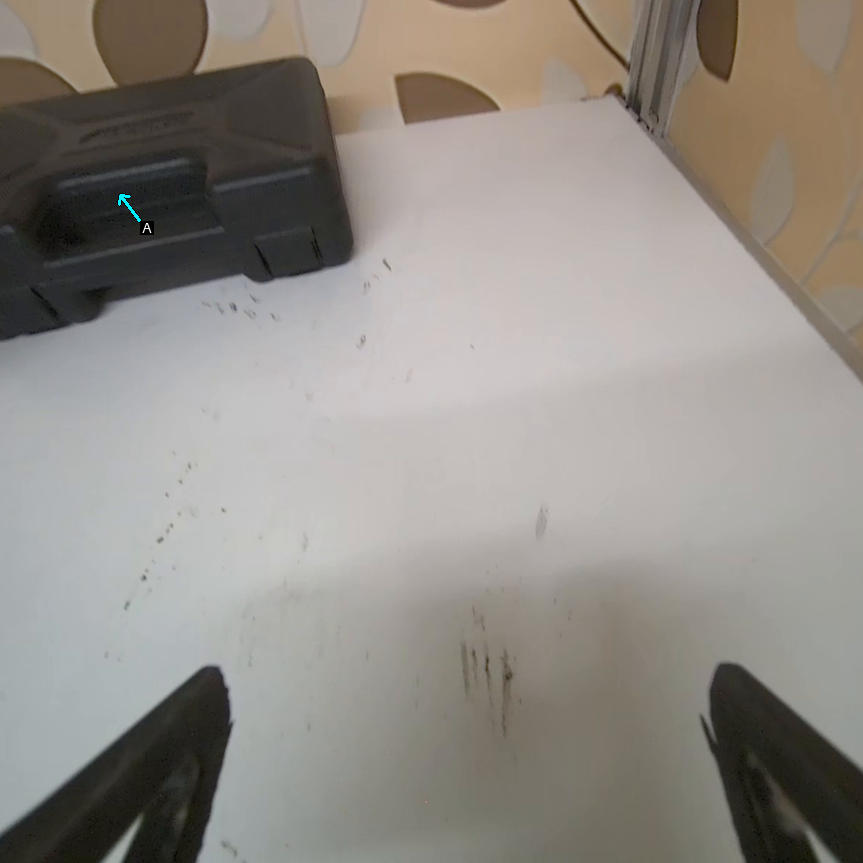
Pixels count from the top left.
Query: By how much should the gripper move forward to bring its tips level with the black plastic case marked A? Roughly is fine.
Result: 26 centimeters
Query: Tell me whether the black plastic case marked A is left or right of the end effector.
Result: Left
